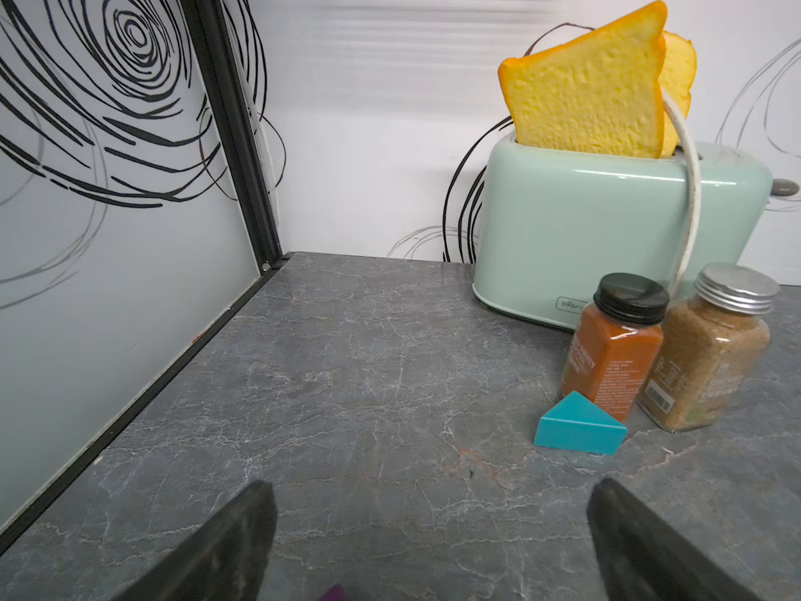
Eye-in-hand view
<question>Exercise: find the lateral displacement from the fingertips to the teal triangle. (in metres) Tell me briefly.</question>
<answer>Looks like 0.103 m right.</answer>
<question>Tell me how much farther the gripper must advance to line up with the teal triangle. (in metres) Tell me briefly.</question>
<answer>Something like 0.110 m.</answer>
